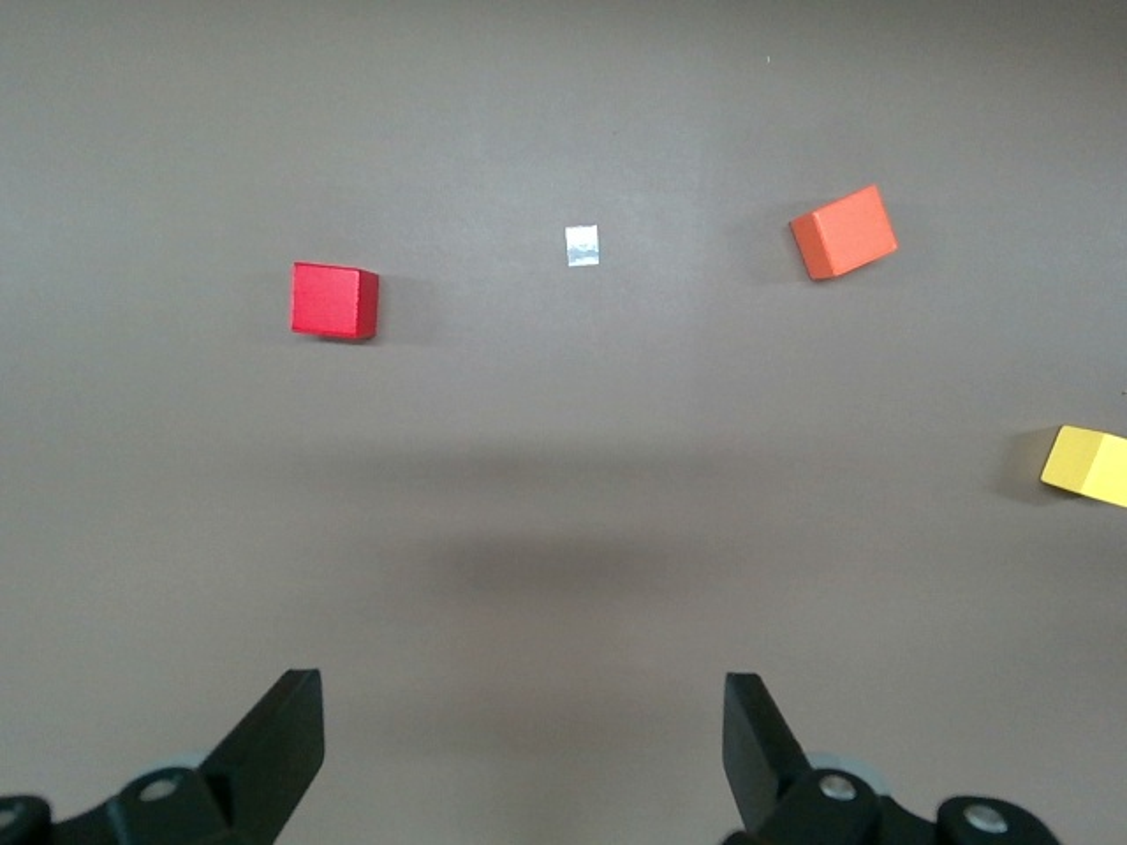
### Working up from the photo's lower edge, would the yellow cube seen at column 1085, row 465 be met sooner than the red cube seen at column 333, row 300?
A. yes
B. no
A

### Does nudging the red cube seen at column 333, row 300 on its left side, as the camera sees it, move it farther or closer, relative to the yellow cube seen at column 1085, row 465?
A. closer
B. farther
A

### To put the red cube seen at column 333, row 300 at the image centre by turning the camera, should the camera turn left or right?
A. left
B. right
A

